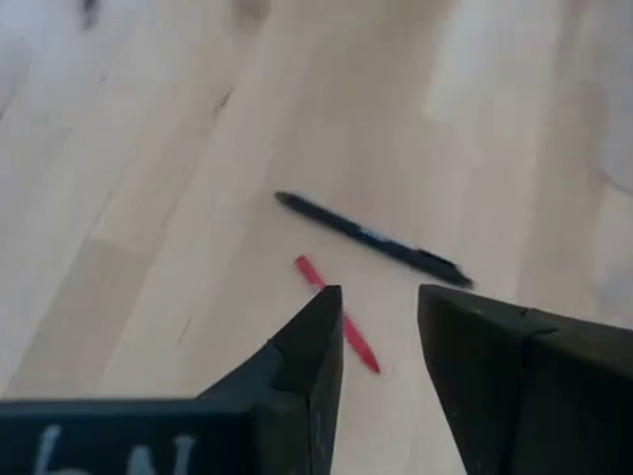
What's the z-distance of pixel (420, 40) from the camera?
A. 180 mm B. 343 mm
B
In terms of depth, which comes first from the camera: pixel (493, 412) or pixel (404, 308)?
A. pixel (404, 308) B. pixel (493, 412)
B
Can you tell how far pixel (487, 99) is from the camera?
A. 486 mm B. 327 mm C. 220 mm D. 723 mm
B
Report the depth value at pixel (472, 383).
A. 356 mm B. 36 mm C. 165 mm D. 77 mm
D
